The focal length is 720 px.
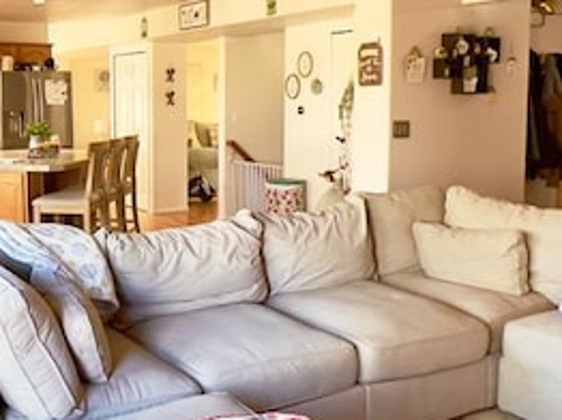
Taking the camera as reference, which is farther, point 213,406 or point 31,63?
point 31,63

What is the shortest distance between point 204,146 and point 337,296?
250 inches

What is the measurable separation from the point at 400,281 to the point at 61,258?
5.93ft

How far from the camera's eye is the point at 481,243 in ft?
12.6

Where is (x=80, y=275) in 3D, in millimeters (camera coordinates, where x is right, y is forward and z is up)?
(-790, 2775, -259)

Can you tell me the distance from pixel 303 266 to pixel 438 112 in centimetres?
212

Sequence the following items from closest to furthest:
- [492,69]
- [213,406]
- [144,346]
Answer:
[213,406] → [144,346] → [492,69]

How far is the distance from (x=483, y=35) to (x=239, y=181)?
117 inches

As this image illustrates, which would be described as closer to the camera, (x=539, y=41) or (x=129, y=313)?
(x=129, y=313)

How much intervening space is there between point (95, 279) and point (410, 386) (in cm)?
134

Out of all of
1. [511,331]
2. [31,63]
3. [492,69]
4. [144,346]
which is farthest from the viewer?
[31,63]

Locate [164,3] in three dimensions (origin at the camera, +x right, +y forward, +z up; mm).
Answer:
(-1120, 6731, 1980)

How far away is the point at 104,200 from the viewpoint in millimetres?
5447

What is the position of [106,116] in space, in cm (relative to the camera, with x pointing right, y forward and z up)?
(-228, 915, 121)

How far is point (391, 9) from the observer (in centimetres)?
478

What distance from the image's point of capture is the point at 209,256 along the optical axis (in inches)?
127

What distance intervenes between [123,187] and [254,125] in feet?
7.61

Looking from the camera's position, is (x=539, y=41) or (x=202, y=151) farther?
(x=202, y=151)

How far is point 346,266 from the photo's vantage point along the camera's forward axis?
147 inches

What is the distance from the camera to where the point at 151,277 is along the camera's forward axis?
10.0 feet

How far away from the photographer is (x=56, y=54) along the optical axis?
28.1ft

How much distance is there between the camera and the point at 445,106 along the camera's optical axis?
5262mm

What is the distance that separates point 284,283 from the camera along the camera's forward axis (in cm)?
354
